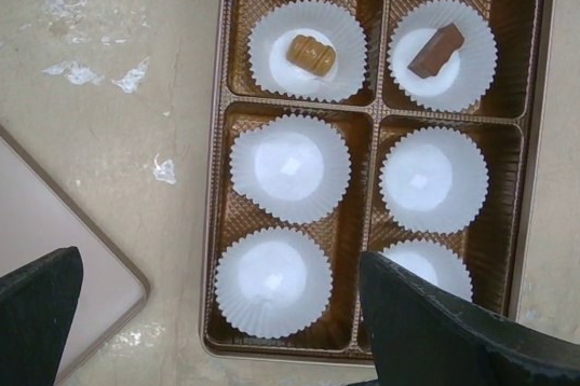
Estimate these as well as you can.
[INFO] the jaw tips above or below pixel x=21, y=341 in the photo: Above.
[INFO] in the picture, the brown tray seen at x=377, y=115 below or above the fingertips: Above.
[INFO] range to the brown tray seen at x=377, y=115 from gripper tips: 17.8 centimeters.
